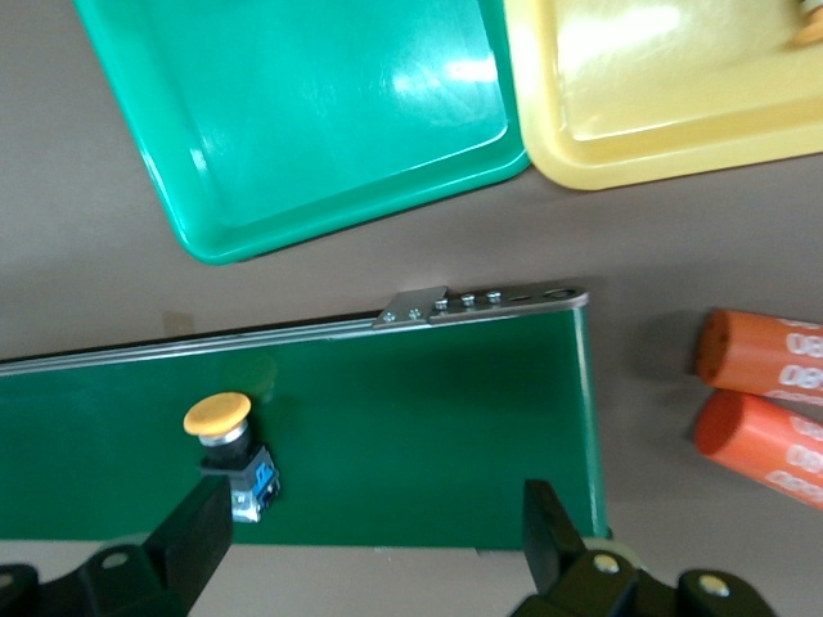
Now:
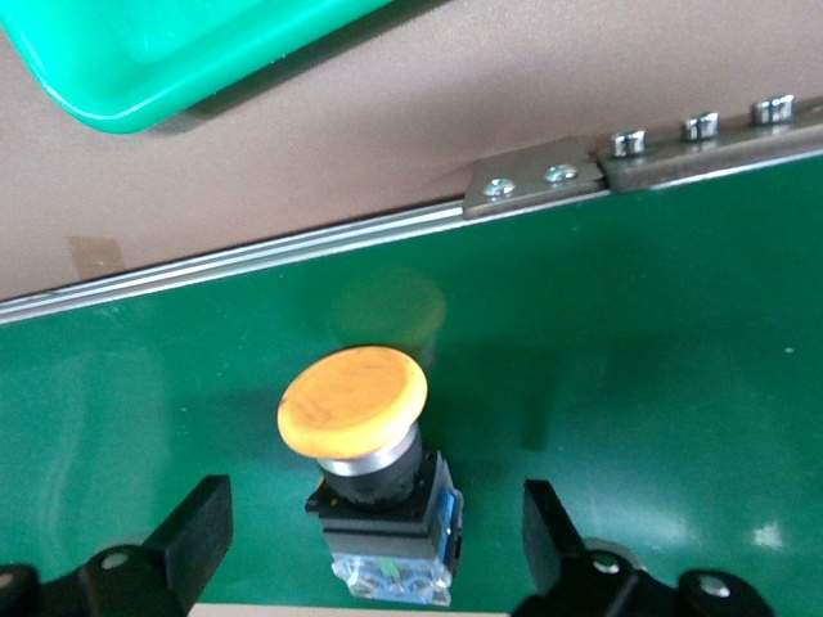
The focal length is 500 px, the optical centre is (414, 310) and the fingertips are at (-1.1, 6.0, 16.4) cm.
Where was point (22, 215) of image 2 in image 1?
[139, 295]
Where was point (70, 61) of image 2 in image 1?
[192, 224]
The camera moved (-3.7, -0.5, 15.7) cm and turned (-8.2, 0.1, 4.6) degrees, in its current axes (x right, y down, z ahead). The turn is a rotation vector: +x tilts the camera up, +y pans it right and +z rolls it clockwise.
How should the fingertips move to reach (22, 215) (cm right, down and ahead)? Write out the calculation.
Same point in image 1: (139, 295)
Lens distortion: small
With the camera's turn undone = (139, 295) rotated by (8.2, -0.1, -4.6) degrees = (131, 245)
Disparity in x = 131 - 22 = 109 px
Pixels from centre = 131 - 414 = -283 px
Depth = (focal length * move right - pixels from centre * move ahead) / disparity = (500 * (-3.7) - (-283) * 15.7) / 109 = (-1850 - (-4443.1)) / 109 = 2593.1 / 109 = 23.8 cm
Right of the camera ~ -19.0 cm
Down from the camera ~ -4.6 cm
Offset = (right, down, depth) - fingertips = (-19.0, -4.6, 23.8) - (-1.1, 6.0, 16.4) = (-17.9, -10.6, 7.4) cm
Is that point where the fingertips would close? no
